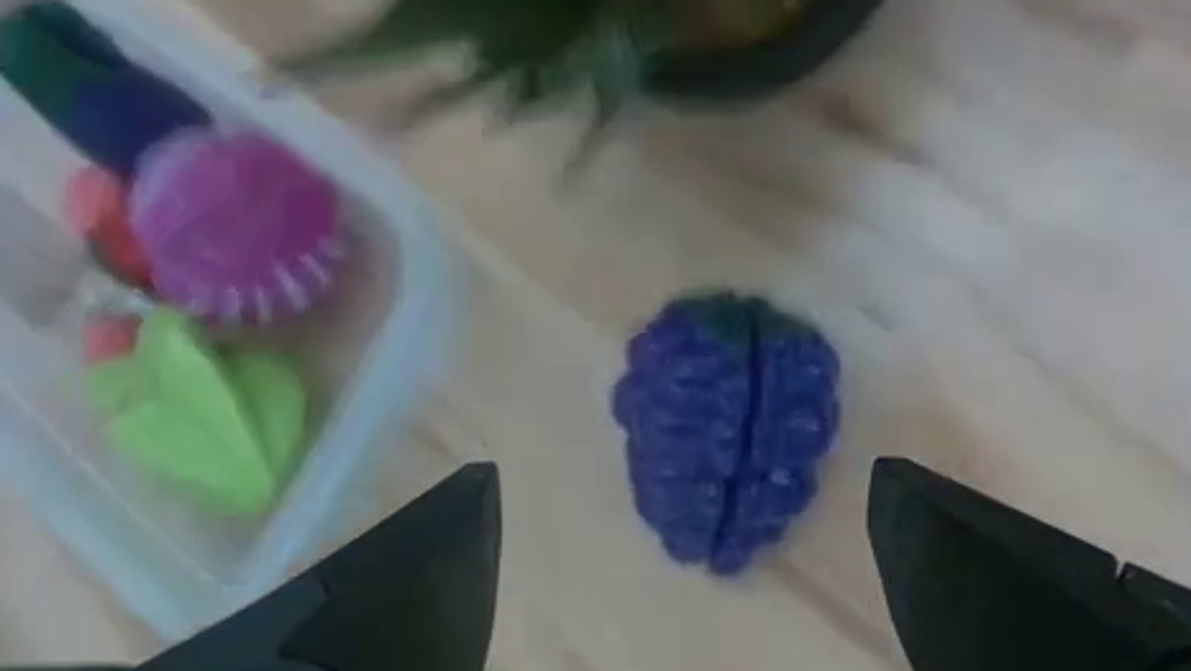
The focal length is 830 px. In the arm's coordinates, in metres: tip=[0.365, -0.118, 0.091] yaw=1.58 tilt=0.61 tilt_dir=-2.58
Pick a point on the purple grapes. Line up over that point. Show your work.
Purple grapes: pixel (731, 426)
Going straight down, the gripper lands at: (772, 483)
Gap right in the picture ~ -0.006 m
Gap up in the picture ~ 0.011 m
Picture right, in the arm's axes = (cos(yaw), sin(yaw)) = (cos(1.58), sin(1.58)) = (-0.009, 1.000)
Picture up, in the arm's axes = (-sin(yaw), cos(yaw)) = (-1.000, -0.009)
Move = gap right * picture right + gap up * picture up = -0.006 * (-0.009, 1.000) + 0.011 * (-1.000, -0.009) = (-0.011, -0.006) m
New position = tip + move = (0.365, -0.118) + (-0.011, -0.006) = (0.354, -0.124) m
Distance to move = sqrt((-0.011)**2 + (-0.006)**2) = 0.013 m
Lined up already (within 0.02 m)? 0.013 < 0.02, so yes
